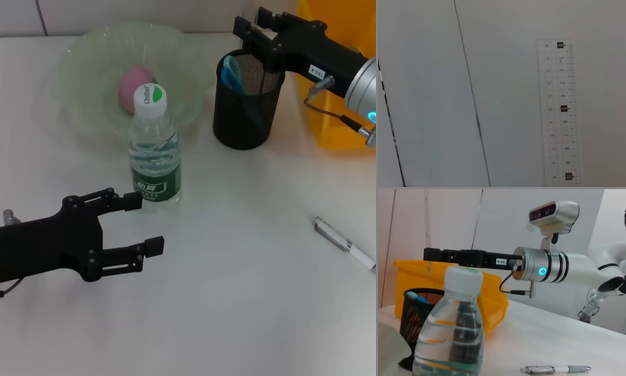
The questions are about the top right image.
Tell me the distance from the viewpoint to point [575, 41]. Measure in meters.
roughly 0.349 meters
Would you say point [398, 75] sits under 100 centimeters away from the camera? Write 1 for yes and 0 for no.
1
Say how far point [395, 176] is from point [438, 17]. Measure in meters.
roughly 0.526 meters
